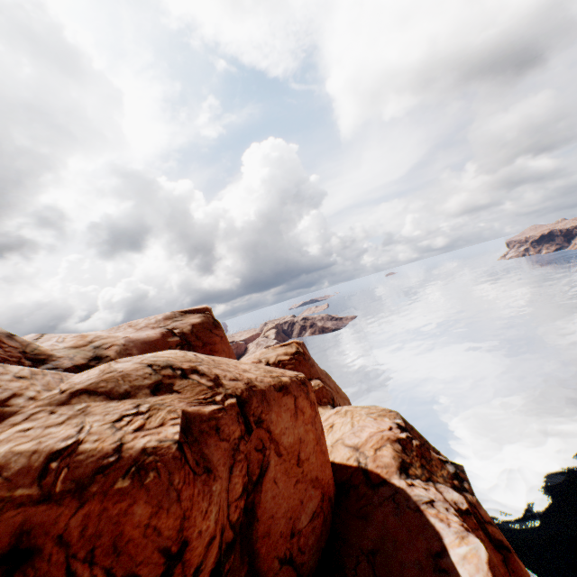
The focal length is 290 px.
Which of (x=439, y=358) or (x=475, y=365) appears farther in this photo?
(x=439, y=358)

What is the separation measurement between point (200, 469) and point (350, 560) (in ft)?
34.8

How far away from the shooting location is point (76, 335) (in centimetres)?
1791

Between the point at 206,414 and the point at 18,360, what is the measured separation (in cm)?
898

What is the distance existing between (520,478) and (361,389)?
115 ft

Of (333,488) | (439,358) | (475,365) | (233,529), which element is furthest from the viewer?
(439,358)

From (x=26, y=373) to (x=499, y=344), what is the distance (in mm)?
81126

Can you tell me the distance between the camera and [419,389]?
5734 cm

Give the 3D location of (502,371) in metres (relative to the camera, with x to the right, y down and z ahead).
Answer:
(40.33, 15.71, 54.34)

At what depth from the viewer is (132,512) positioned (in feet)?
24.9

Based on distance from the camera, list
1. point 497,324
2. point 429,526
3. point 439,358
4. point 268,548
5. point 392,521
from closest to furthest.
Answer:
point 268,548 → point 429,526 → point 392,521 → point 439,358 → point 497,324

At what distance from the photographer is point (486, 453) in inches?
1431

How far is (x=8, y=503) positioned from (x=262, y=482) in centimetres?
908

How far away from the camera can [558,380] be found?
4662 centimetres

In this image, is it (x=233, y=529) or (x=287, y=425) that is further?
(x=287, y=425)

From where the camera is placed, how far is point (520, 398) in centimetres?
4509

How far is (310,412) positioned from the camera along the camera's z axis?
1808 cm

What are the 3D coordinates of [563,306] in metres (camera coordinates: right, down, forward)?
(73.45, 4.93, 76.94)

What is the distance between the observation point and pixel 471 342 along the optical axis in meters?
72.9

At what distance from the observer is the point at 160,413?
1063 cm

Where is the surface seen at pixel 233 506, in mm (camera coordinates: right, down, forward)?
(-2027, 7960, 10547)

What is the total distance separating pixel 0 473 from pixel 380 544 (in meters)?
16.4

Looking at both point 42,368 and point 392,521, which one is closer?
point 42,368
